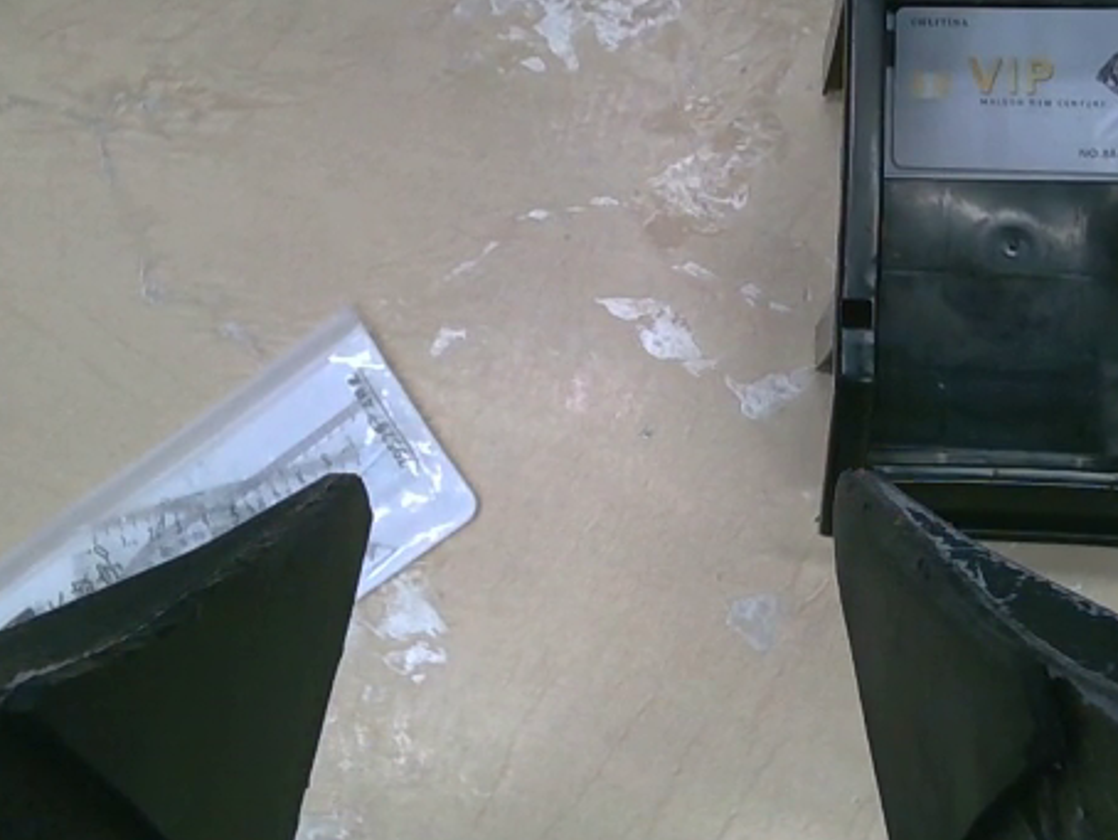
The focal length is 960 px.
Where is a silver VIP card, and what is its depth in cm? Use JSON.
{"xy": [1008, 92], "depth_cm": 30.2}
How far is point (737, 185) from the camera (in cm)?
31.4
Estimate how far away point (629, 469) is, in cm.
30.6
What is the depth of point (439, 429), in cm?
31.4
